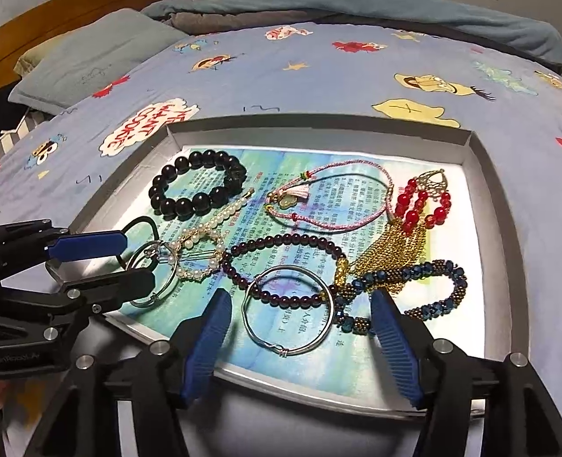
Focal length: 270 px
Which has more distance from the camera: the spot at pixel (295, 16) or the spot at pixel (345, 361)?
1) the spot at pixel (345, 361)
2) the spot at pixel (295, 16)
2) the spot at pixel (295, 16)
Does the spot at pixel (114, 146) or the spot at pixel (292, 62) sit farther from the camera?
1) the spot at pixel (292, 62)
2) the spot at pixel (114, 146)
1) the spot at pixel (292, 62)
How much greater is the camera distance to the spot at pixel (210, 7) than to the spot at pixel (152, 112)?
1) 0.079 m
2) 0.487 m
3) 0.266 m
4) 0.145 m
2) 0.487 m
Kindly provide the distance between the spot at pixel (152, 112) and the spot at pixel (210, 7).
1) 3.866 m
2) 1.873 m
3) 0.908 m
3) 0.908 m
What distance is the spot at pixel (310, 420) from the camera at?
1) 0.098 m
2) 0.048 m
1) 0.098 m
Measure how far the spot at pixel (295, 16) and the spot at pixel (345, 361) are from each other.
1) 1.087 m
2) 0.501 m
1) 1.087 m
